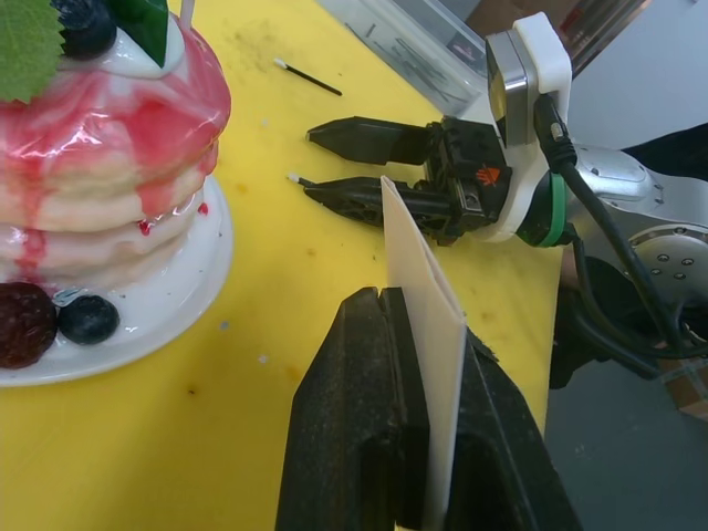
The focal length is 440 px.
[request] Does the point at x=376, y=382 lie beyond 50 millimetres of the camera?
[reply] Yes.
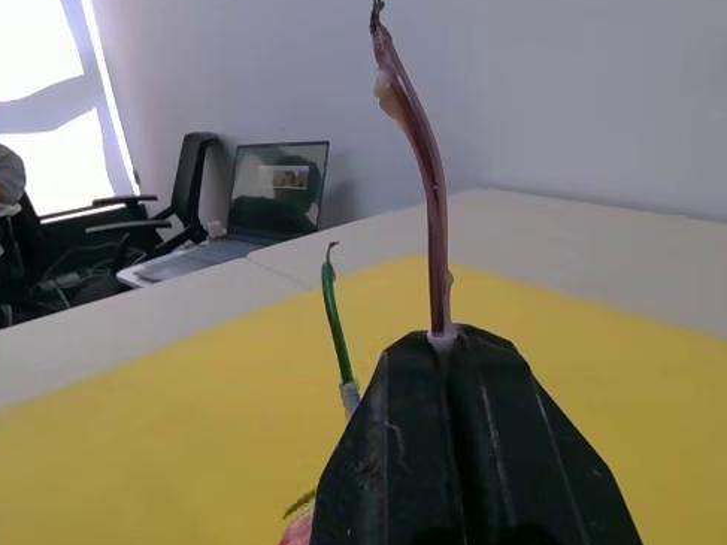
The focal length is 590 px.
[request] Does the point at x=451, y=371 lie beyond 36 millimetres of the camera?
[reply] Yes.
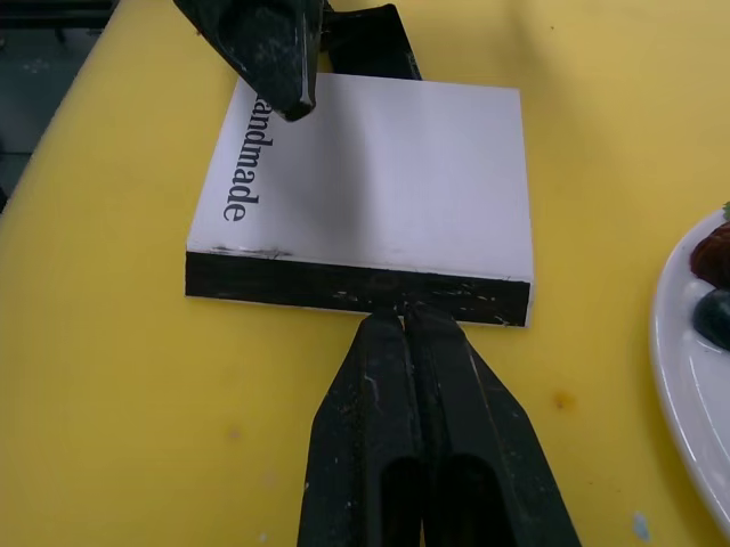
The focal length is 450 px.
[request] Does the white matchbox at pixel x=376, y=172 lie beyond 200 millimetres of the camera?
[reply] No.
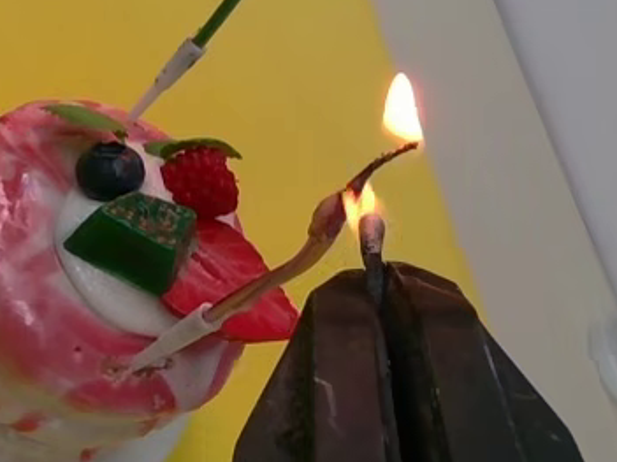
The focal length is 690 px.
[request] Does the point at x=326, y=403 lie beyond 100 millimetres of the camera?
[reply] No.
